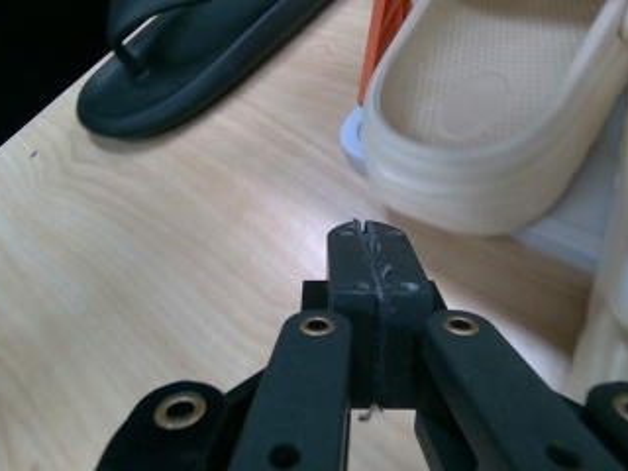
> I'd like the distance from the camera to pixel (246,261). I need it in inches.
Roughly 9 in
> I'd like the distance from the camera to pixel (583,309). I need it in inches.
Roughly 6 in
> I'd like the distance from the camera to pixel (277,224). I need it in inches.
Roughly 9 in
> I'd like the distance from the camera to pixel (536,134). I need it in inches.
Roughly 5 in
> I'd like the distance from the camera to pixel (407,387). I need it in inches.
Roughly 3 in
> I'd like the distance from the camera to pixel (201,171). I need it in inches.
Roughly 11 in
